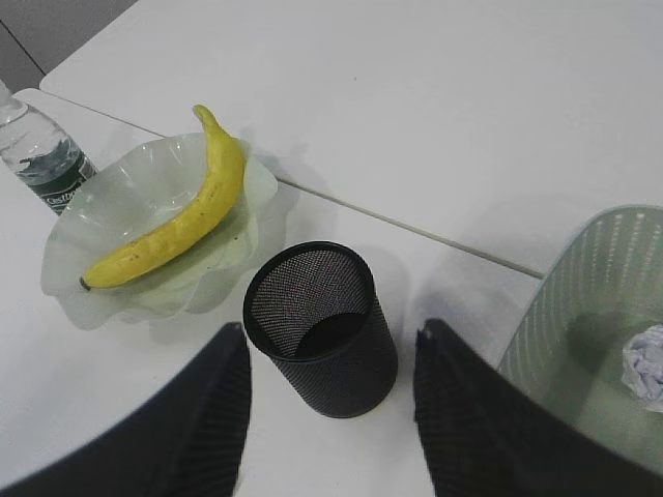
am i left of the banana at (176, 223) Answer: no
Does the basket at (580, 311) lie on the left-hand or right-hand side of the gripper? Answer: right
camera image wise should i go up or down to be aiming at the pen holder at (323, 342) Answer: down
Along the gripper's pointing direction, how far is the fingertip plane from the banana at (176, 223)? No need to be exact. Spell it out. Answer: thirty-three centimetres
Ignoring left-right and up-down, how far ahead of the fingers along the approach axis is the basket at (580, 311)? No need to be exact. Spell it out. Answer: nineteen centimetres
